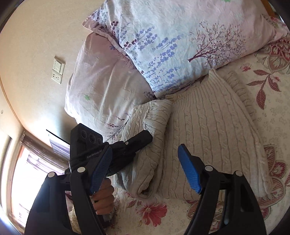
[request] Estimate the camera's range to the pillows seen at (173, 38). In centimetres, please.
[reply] 18.2 centimetres
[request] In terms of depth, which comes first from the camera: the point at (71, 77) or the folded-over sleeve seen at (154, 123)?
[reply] the folded-over sleeve seen at (154, 123)
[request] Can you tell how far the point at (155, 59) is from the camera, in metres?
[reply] 0.237 metres
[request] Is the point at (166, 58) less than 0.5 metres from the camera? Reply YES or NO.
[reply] YES
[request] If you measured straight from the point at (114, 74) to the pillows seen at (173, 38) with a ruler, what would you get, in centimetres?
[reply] 20.6 centimetres
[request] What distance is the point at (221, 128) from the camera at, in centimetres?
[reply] 13.5 centimetres
